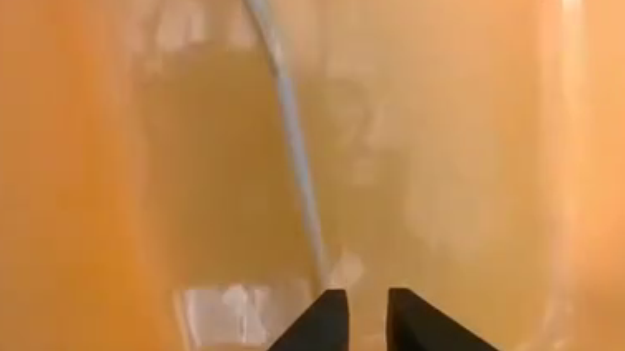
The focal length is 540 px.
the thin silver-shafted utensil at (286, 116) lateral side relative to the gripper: left
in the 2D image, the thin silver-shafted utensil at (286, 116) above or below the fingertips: above
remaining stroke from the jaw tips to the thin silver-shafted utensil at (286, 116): 37 millimetres
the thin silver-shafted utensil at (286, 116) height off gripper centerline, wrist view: 34 millimetres up
